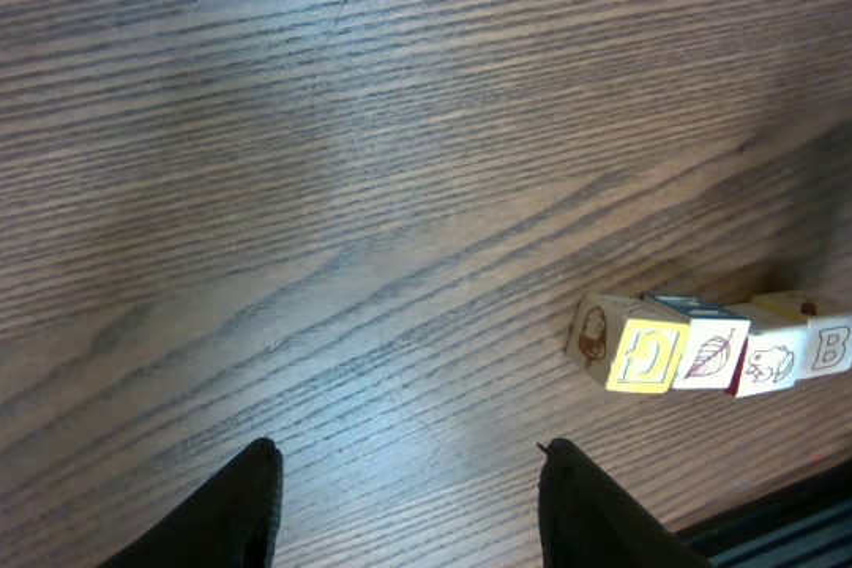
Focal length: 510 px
I need to move sideways to line up with the pale wooden block at (832,321), and the move is 18 centimeters right.
Projected onto the approach axis, the distance from the fingertips to the pale wooden block at (832,321) comes to 11 centimeters.
